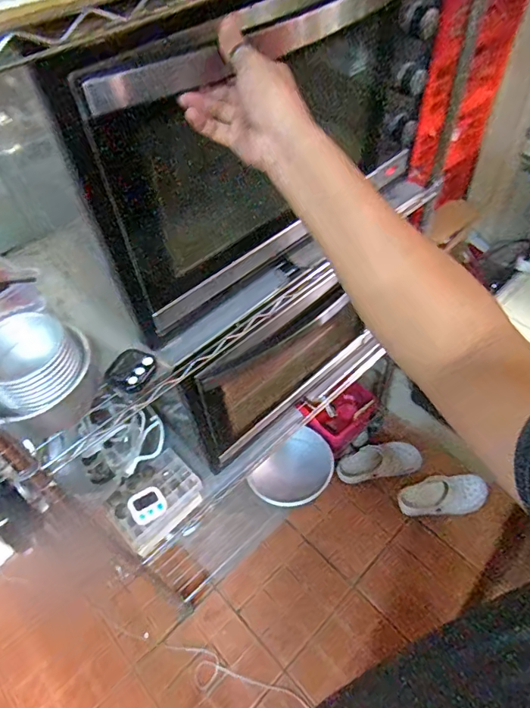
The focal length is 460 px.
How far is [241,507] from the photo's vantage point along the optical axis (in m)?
1.478

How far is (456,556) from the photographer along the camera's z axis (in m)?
1.467

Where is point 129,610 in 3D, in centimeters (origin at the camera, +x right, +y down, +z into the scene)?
(-43.2, 81.9, 146.6)

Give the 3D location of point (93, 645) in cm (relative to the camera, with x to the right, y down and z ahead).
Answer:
(-52.2, 88.6, 139.6)

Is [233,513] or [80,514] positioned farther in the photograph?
[233,513]

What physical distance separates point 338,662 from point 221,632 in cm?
35.4

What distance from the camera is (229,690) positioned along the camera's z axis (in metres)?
1.280

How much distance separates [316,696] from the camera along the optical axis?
1.296 m

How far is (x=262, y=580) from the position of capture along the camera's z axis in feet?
4.745

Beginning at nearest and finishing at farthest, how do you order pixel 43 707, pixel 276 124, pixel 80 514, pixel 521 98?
1. pixel 276 124
2. pixel 80 514
3. pixel 521 98
4. pixel 43 707

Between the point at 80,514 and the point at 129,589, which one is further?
the point at 129,589

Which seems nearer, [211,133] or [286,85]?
[286,85]

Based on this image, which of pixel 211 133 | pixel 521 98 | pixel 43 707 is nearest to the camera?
pixel 211 133

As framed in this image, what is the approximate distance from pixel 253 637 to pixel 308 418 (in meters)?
0.730

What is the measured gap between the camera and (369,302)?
16.10 inches

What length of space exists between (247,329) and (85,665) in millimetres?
1281

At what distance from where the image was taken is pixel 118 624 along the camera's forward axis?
1431 mm

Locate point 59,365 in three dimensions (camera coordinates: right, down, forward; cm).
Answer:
(-26.9, 1.5, 60.1)

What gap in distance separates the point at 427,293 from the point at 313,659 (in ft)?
4.450

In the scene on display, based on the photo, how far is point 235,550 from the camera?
1441mm

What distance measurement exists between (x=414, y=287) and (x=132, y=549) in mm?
806

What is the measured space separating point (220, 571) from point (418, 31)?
1407 mm

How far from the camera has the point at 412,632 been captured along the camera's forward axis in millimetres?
1383
